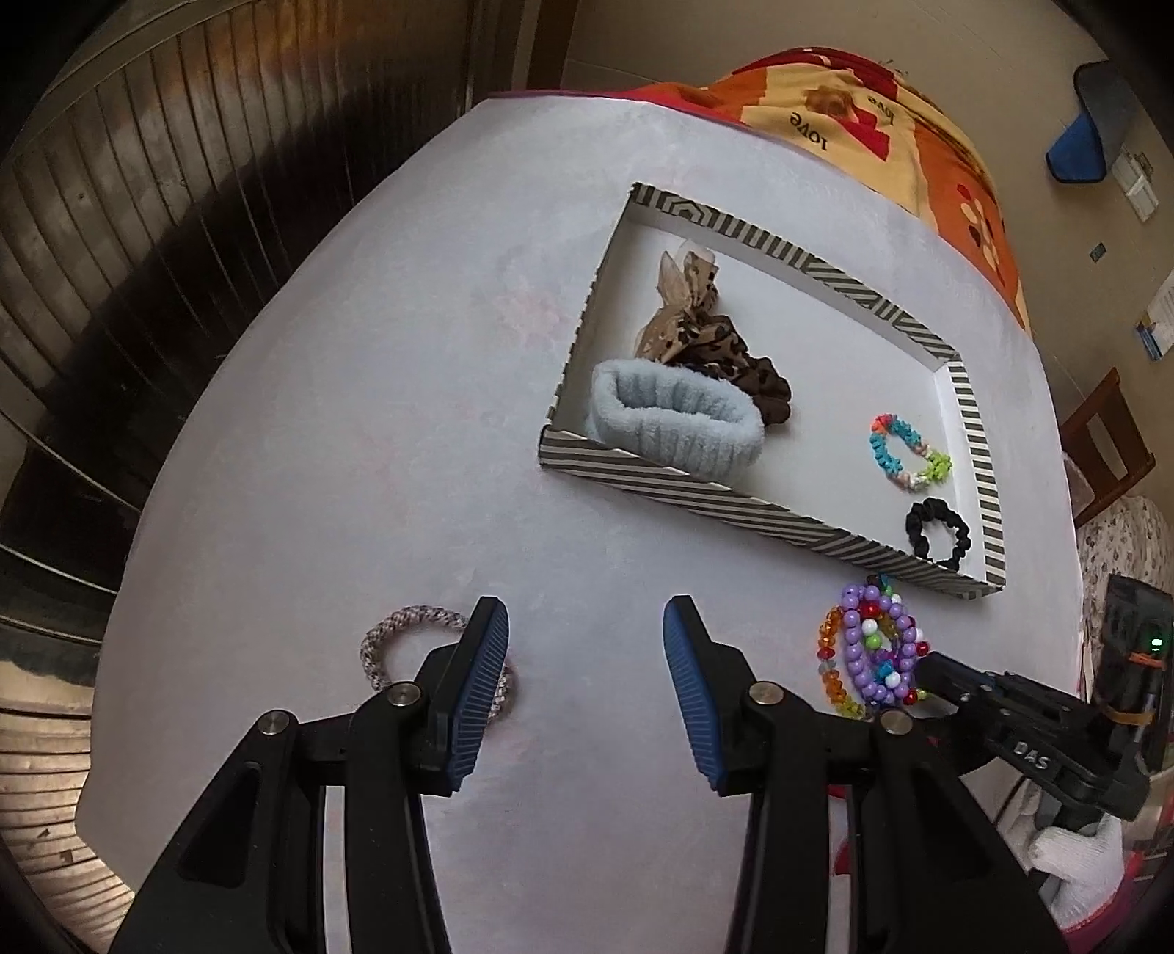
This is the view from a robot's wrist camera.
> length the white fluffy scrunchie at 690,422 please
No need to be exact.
Looks like 3 inches.
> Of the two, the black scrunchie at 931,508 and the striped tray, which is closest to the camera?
The striped tray is in front.
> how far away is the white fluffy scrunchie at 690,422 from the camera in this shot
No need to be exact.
I'd estimate 7 inches.
